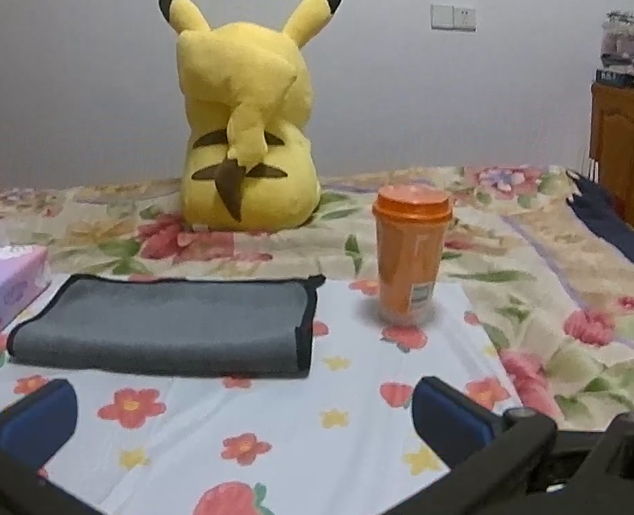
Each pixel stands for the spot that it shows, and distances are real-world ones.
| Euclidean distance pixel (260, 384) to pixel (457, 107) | 157.4 centimetres |
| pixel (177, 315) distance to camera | 51.4 centimetres |
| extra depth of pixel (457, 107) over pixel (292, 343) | 131.4 centimetres |
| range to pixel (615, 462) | 7.4 centimetres |
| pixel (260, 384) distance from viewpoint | 42.6 centimetres |
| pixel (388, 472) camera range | 32.8 centimetres |
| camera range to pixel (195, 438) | 35.6 centimetres |
